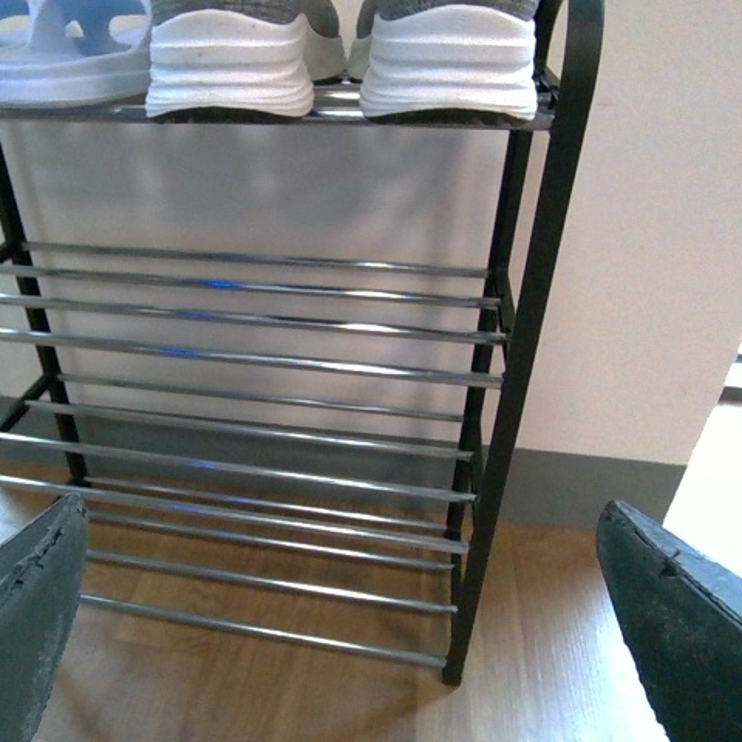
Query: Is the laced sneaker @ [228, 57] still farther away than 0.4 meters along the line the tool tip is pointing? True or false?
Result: False
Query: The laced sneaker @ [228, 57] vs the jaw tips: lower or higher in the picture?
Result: The laced sneaker @ [228, 57] is higher in the picture.
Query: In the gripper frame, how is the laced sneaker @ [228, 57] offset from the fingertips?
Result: The TCP reaches the laced sneaker @ [228, 57] after a tool-frame translation of 0.043 meters left, 0.054 meters up and 0.292 meters forward.
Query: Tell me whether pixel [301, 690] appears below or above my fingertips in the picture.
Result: In the picture, pixel [301, 690] is below the fingertips.
